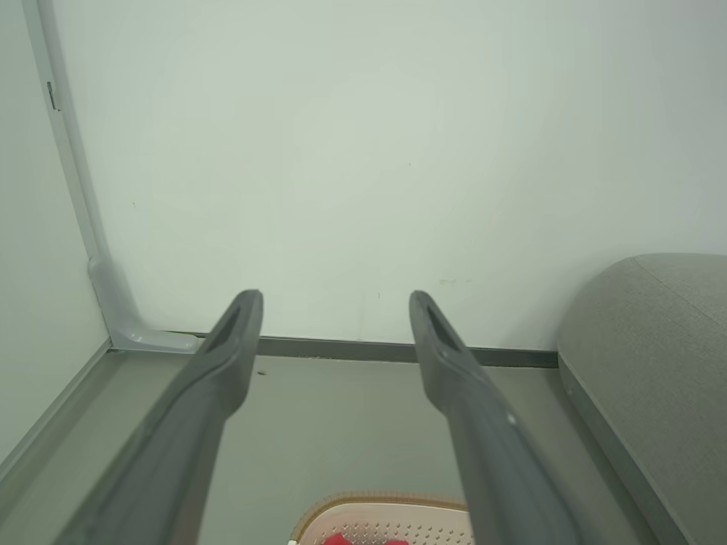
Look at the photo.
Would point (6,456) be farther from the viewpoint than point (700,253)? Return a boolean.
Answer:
false
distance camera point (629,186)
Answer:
673 mm
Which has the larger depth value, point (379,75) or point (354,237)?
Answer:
point (354,237)
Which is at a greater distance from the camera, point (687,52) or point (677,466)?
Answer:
point (687,52)
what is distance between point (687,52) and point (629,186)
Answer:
207 mm
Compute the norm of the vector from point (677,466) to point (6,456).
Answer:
925 mm
